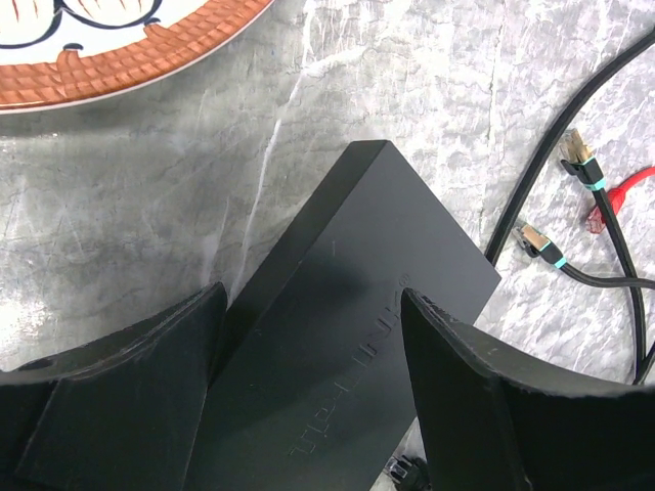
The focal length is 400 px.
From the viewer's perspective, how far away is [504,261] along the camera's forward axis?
0.777 feet

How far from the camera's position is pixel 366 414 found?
0.17 metres

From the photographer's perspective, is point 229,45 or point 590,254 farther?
point 590,254

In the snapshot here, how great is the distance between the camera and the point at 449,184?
203mm

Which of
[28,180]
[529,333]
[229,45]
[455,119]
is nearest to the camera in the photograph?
[28,180]

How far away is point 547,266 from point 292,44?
21.2 cm

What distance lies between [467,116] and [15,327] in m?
0.20

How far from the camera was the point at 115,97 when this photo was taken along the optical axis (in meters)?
0.12

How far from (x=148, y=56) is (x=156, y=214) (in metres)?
0.06

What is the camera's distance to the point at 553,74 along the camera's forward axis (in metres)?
0.23

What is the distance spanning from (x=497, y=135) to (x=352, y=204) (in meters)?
0.12

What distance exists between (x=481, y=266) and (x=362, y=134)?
0.08 m

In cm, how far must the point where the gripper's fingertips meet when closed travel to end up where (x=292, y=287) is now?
1.1

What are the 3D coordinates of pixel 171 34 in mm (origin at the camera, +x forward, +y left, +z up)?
(100, 39, 54)

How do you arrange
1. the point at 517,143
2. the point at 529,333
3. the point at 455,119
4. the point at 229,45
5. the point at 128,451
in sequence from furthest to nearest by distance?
the point at 529,333, the point at 517,143, the point at 455,119, the point at 229,45, the point at 128,451

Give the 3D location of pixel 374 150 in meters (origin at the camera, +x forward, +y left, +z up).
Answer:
(0.150, -0.018, 0.036)

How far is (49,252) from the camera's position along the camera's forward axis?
12.3 cm

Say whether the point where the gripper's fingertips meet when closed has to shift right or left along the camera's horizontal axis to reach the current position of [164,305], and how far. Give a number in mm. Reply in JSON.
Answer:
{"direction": "left", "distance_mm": 53}

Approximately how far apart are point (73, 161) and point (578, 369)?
35.5 centimetres

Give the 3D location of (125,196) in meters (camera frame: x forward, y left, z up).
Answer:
(0.131, 0.066, 0.017)

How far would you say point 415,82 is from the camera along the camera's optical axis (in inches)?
7.08

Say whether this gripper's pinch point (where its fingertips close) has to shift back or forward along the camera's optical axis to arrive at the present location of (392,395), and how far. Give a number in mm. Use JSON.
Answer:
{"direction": "forward", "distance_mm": 27}

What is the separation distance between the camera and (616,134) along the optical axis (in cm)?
27.2

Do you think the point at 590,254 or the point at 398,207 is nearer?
the point at 398,207

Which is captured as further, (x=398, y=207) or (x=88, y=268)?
(x=398, y=207)

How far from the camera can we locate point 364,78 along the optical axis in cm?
16.7

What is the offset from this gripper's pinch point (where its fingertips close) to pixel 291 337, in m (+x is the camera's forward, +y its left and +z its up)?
(-0.005, 0.007, -0.014)
